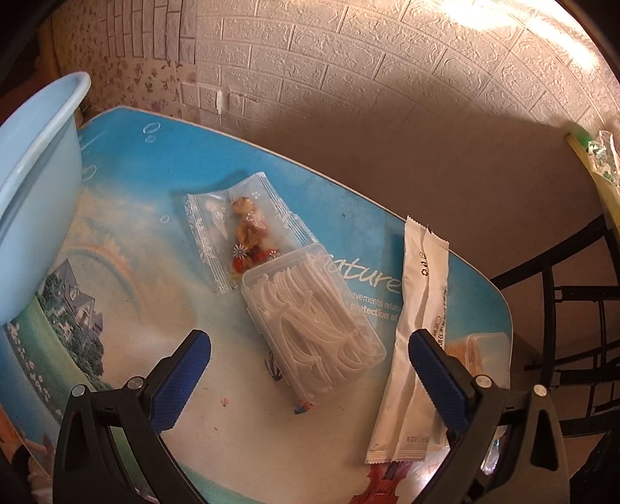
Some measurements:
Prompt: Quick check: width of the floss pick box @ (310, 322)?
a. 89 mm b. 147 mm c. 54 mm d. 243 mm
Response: c.

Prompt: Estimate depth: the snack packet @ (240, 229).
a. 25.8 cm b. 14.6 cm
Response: b.

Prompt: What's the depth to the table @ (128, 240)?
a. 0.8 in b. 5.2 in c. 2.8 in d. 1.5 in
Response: b.

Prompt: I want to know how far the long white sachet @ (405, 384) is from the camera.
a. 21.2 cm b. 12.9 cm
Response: b.

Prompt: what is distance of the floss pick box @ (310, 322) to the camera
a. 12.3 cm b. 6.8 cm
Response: a.

